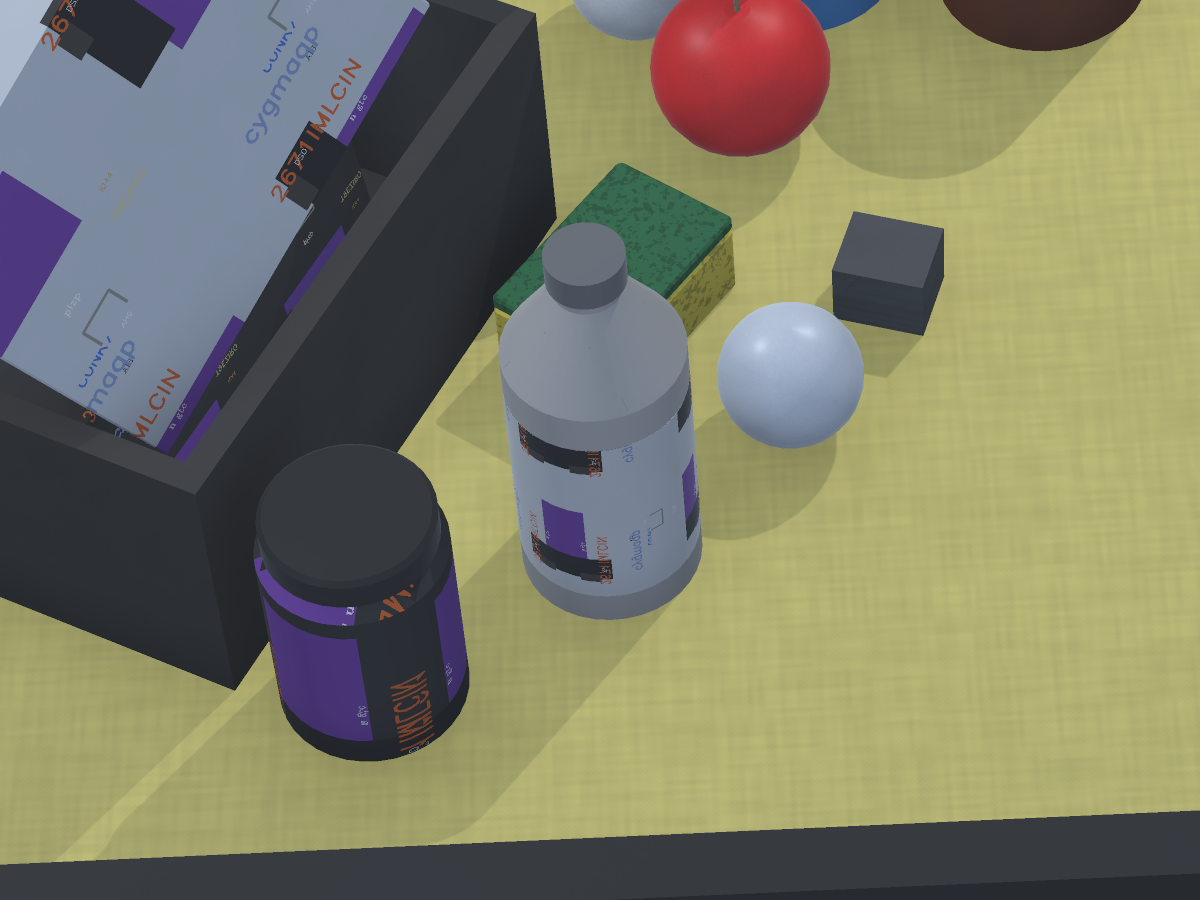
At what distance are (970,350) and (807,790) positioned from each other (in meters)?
0.22

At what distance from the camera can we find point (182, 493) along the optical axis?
176.2 centimetres

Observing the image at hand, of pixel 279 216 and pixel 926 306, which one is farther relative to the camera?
pixel 926 306

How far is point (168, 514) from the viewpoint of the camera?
69.98 inches

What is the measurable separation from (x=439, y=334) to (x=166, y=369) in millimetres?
161

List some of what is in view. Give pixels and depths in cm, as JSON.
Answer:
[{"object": "jar", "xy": [361, 603], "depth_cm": 174.9}, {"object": "bottle", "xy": [601, 433], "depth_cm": 177.4}]

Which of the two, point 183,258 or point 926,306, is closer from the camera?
point 183,258

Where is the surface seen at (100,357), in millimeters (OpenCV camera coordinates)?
(-179, -33, 1764)

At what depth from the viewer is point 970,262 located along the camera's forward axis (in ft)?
6.43

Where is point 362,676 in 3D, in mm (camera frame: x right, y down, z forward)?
(-86, 82, 1778)

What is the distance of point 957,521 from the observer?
74.04 inches

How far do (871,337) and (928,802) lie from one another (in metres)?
0.22

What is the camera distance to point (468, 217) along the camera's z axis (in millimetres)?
1904

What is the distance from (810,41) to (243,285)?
0.29 metres

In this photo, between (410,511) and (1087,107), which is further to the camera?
(1087,107)

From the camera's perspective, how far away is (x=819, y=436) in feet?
6.18

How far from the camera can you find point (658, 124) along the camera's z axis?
201.8cm

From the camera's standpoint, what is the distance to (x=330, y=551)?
1750mm
